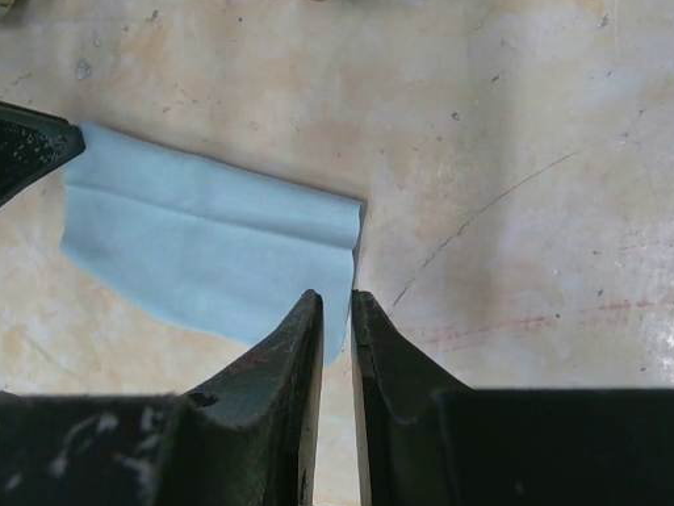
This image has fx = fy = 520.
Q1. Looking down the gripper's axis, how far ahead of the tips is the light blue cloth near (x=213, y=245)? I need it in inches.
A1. 1.9 inches

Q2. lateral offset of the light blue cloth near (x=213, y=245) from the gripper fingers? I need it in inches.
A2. Left 2.0 inches

